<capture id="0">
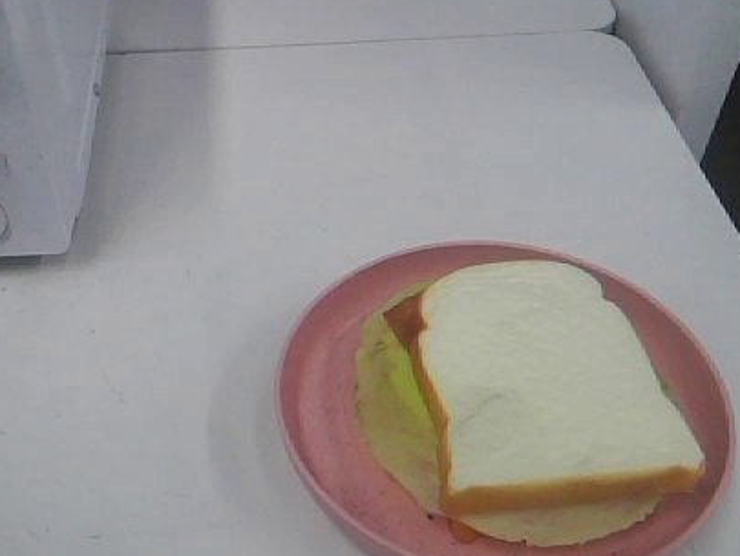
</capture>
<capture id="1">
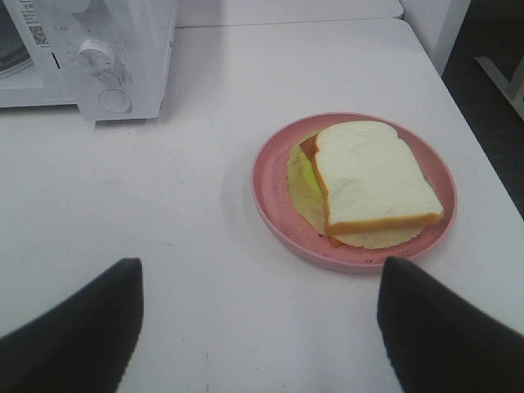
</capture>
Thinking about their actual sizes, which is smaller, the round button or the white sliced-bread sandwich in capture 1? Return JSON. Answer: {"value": "round button"}
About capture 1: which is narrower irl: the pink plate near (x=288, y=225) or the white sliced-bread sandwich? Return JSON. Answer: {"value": "white sliced-bread sandwich"}
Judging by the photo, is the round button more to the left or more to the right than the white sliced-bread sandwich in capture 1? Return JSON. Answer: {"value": "left"}
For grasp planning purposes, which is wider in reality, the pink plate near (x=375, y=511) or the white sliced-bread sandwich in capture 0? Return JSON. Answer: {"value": "pink plate"}
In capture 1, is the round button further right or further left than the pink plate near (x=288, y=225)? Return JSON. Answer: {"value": "left"}
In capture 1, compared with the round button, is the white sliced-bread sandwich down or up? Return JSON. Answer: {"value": "down"}
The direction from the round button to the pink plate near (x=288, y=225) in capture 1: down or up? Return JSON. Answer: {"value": "down"}
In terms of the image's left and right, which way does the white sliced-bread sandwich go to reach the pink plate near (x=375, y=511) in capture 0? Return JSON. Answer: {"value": "left"}
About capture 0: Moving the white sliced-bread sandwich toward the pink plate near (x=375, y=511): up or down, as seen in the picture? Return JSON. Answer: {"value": "down"}
